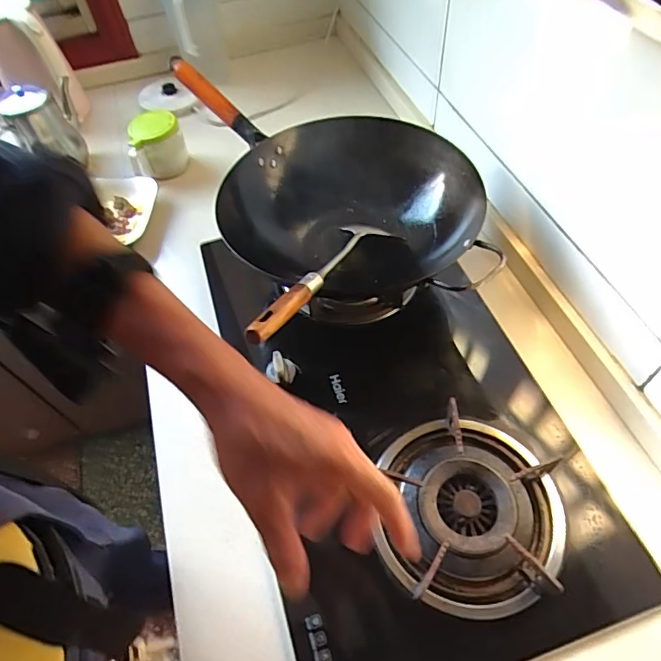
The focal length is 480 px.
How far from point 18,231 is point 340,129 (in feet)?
1.802

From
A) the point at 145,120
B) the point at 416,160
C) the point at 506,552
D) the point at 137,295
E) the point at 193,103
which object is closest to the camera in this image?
the point at 137,295

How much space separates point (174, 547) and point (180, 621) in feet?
0.273

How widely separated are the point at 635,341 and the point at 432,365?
316mm

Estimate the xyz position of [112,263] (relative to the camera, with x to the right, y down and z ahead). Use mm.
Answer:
(-132, -40, 291)

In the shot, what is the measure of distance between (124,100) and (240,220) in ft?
2.153

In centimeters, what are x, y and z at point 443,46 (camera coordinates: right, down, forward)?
(21.4, -53.8, 90.8)

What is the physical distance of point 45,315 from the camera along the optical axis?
0.295m

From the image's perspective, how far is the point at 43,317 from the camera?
0.297 meters

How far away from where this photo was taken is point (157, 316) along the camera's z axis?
294mm

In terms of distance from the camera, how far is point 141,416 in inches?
51.50

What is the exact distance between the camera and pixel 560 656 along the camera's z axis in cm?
48.8

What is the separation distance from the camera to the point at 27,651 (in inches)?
11.31

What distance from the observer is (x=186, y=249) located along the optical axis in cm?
87.5

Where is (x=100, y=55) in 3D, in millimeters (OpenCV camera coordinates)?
(-525, -628, 1094)

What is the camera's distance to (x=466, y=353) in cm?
110.1

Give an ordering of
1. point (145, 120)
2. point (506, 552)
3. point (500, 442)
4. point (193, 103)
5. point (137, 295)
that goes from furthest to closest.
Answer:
point (193, 103) > point (145, 120) > point (500, 442) > point (506, 552) > point (137, 295)

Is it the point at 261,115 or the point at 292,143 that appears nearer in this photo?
the point at 292,143

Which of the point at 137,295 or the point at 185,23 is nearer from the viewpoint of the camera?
the point at 137,295

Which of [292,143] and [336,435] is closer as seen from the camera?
[336,435]

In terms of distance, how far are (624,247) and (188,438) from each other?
4.202 feet

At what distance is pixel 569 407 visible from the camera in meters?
0.665

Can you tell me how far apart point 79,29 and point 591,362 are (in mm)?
1236
